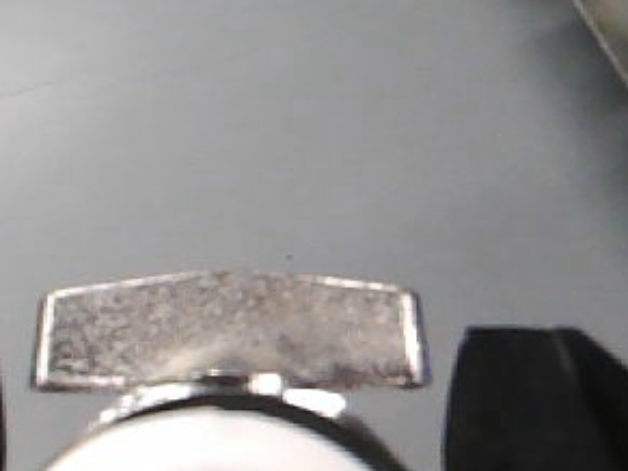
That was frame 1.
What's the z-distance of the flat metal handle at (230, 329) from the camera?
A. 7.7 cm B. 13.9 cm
B
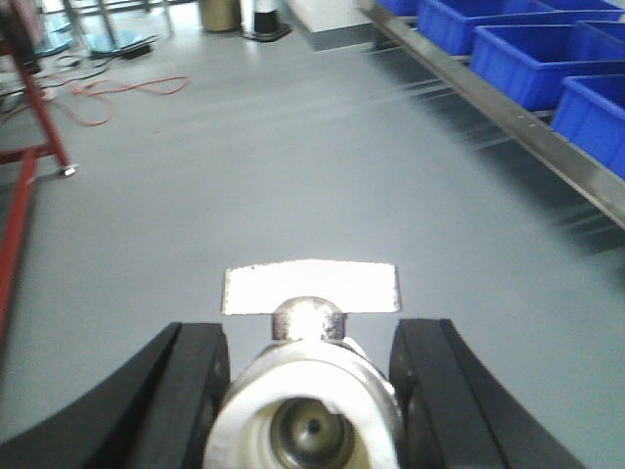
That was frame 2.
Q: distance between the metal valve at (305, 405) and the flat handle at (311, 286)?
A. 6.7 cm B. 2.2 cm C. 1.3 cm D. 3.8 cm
D
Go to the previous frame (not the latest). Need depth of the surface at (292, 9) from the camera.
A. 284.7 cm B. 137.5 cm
B
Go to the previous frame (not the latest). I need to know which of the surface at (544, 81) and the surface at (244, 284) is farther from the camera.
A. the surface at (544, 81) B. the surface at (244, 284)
A
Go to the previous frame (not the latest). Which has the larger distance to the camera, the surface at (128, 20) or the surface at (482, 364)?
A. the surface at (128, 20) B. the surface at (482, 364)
A
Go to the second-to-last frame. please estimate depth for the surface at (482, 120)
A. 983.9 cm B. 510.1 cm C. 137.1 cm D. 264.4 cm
C
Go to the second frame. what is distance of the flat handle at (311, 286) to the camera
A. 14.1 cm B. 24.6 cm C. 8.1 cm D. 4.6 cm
A
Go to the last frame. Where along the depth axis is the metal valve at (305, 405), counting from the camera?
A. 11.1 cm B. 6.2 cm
A
